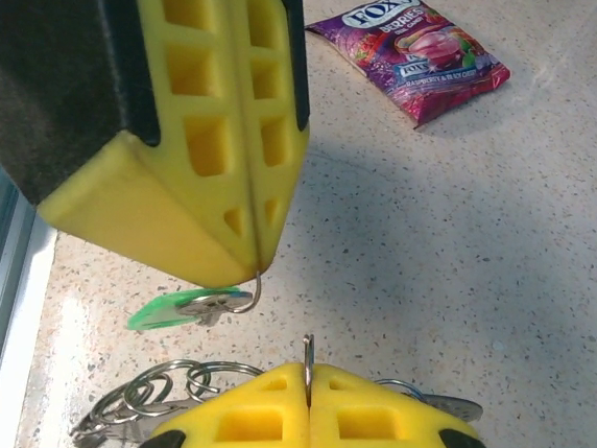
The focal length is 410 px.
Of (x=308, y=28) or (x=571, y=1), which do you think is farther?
(x=571, y=1)

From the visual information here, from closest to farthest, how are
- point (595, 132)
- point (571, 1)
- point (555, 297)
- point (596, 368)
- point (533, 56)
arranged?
point (596, 368)
point (555, 297)
point (595, 132)
point (533, 56)
point (571, 1)

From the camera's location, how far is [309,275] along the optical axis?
10.76 inches

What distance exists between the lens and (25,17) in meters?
0.06

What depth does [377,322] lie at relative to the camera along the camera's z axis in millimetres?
261

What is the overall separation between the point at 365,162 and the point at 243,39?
266 millimetres

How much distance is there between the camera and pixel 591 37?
48.5 cm

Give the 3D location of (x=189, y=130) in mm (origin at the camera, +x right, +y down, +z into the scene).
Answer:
(-18, -16, 68)

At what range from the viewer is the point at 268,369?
237mm

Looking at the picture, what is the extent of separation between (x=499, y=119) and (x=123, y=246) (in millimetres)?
392

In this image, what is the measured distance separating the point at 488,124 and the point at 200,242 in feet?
1.22

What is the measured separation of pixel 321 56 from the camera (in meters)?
0.40

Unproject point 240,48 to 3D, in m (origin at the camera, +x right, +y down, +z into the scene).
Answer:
(-0.011, -0.032, 0.075)

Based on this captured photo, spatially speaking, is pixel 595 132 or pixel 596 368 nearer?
pixel 596 368

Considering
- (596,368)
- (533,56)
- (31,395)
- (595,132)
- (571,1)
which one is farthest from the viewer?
(571,1)

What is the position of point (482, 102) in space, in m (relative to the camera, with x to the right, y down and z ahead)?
(0.178, -0.117, 0.392)

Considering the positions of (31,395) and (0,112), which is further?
(31,395)

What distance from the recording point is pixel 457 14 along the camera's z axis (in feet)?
1.56

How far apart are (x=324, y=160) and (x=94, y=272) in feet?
0.60

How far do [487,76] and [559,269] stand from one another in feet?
0.65

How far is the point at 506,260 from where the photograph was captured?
0.30m

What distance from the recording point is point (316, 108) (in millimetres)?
359

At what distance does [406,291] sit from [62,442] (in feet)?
0.71
